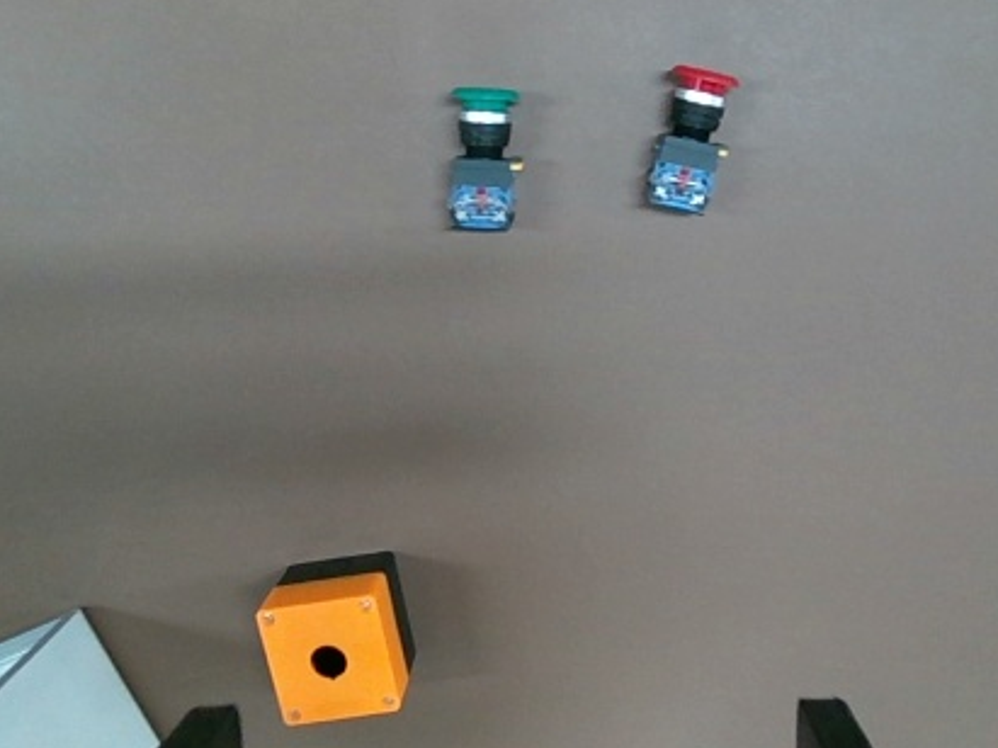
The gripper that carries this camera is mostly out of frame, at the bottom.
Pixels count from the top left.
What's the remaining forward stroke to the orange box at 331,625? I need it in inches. 15.2 inches
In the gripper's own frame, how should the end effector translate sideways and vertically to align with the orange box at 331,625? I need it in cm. 13.6 centimeters to the left, then 13.5 centimeters down
